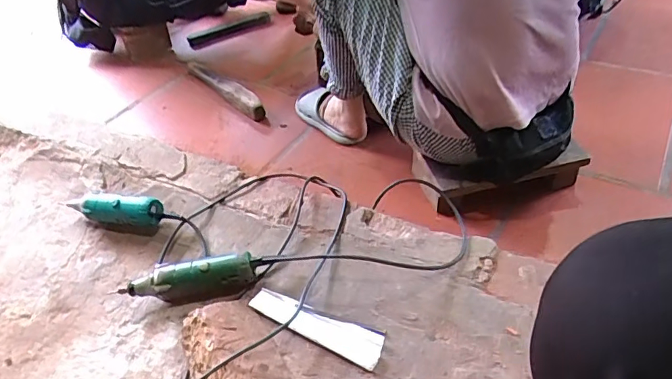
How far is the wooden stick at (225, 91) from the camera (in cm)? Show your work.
Endpoints: (187, 62), (266, 115)
Real size ≈ 25.9 cm
Apparent size = √((266 − 187)² + (115 − 62)²) = 95 px
Focal length ≈ 490 px
Depth = focal length × real size ÷ apparent size = 490 × 25.9 ÷ 95 = 133.6 cm
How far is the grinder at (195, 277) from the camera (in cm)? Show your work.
Endpoints: (114, 292), (255, 271)
Real size ≈ 22.0 cm
Apparent size = √((255 − 114)² + (292 − 271)²) = 143 px
Depth = focal length × real size ÷ apparent size = 490 × 22.0 ÷ 143 = 75.4 cm
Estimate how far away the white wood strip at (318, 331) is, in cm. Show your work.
Endpoints: (256, 293), (381, 355)
Real size ≈ 20.0 cm
Apparent size = √((381 − 256)² + (355 − 293)²) = 140 px
Depth = focal length × real size ÷ apparent size = 490 × 20.0 ÷ 140 = 70.0 cm
